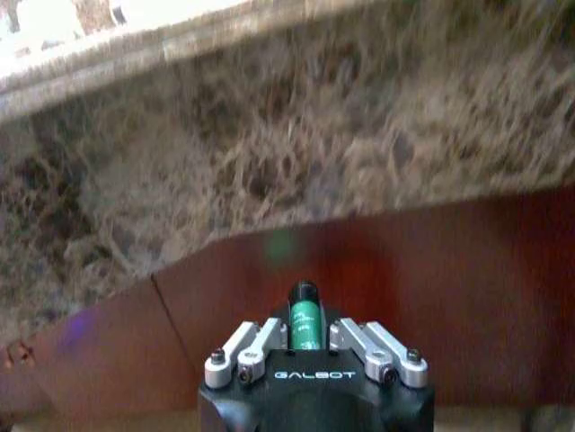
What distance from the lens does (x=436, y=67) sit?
0.214 metres

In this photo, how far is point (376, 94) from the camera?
0.225 metres

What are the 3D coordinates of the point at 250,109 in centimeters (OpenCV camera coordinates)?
(-3.2, -6.8, 23.4)

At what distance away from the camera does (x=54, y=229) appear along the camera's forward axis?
32.5 cm

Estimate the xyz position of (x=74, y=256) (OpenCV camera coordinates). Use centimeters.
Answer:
(-25.3, 2.9, 33.9)

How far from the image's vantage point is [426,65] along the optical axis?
214mm

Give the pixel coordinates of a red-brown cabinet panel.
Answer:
(422, 271)

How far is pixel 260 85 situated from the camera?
225 mm

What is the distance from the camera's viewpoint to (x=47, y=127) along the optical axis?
10.93 inches

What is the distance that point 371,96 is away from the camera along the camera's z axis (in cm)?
22.6

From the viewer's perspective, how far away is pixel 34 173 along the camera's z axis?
294mm
